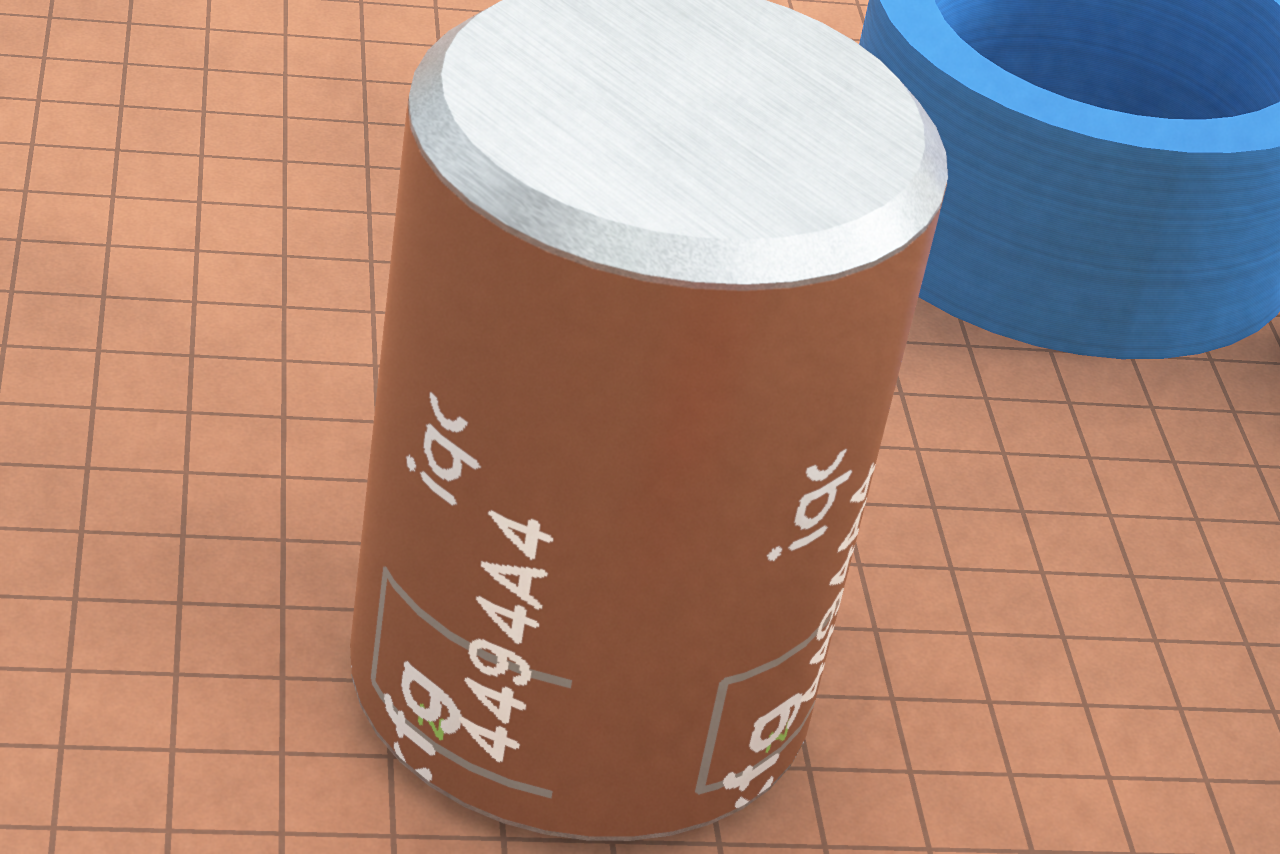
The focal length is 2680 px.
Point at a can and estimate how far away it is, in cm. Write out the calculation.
Position in the image: (631, 401)
Edge pixels: (377, 388), (880, 442)
Apparent span = √((880 - 377)² + (442 - 388)²) = 506 px
Actual span ≈ 7.2 cm
Depth = focal length × actual span / apparent span = 2680 × 7.2 / 506 = 38.1 cm
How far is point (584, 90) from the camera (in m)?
0.361
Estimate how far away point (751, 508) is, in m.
0.363
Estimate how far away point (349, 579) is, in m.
0.442
